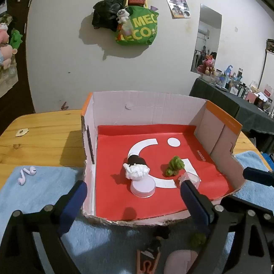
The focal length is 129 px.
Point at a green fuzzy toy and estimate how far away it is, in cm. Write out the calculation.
Position in the image: (174, 165)
Edges: (165, 176), (181, 160)
Apparent size = √((181 − 165)² + (176 − 160)²) = 23 px
Actual size ≈ 4.0 cm
Depth = focal length × actual size / apparent size = 129 × 4.0 / 23 = 22.4 cm
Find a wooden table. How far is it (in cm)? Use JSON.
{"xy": [38, 143], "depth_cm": 27.6}
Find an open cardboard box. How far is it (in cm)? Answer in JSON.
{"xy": [146, 105], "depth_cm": 27.7}
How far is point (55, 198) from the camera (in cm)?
17.4
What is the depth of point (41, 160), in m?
0.236
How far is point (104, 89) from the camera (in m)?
1.196
